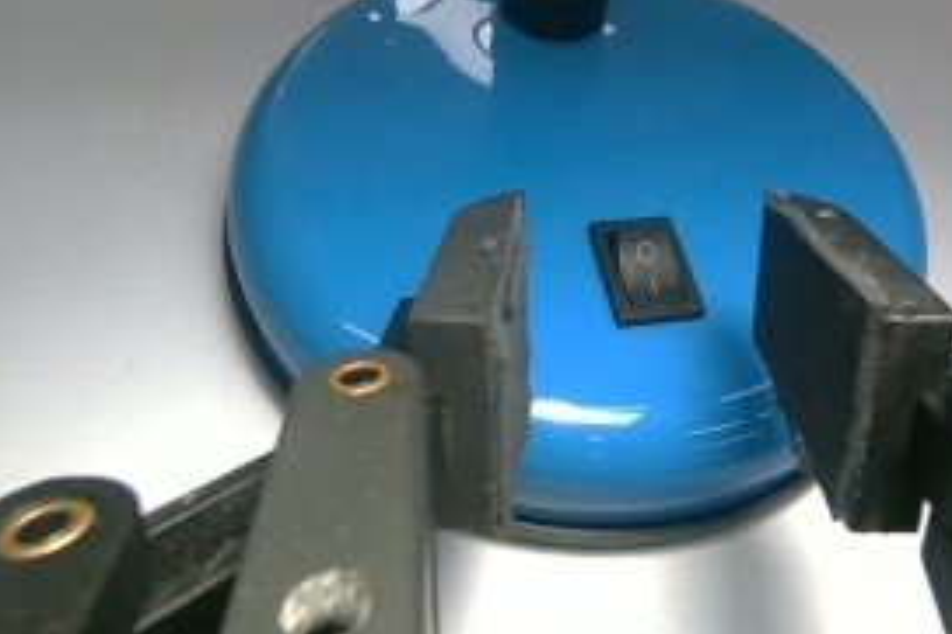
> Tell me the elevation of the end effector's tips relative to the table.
3.9 cm
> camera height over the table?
12.5 cm
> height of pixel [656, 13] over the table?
2.4 cm
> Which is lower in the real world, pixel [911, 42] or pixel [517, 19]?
pixel [911, 42]
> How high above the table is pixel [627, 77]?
2.4 cm
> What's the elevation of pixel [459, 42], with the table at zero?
2.5 cm
